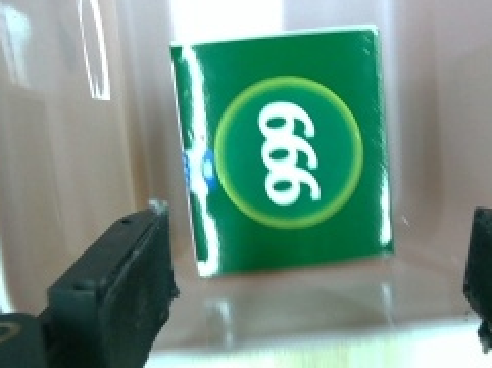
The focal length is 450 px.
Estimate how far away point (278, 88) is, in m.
0.16
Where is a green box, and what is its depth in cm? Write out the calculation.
Position in the image: (280, 107)
Edges: (183, 161), (384, 139)
Apparent size = sqrt((384 - 183)**2 + (161 - 139)**2) = 202 px
Real size ~ 7.6 cm
Distance from the camera = focal length * real size / apparent size = 450 * 7.6 / 202 = 16.9 cm
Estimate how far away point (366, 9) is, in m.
0.24
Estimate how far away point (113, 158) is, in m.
0.23
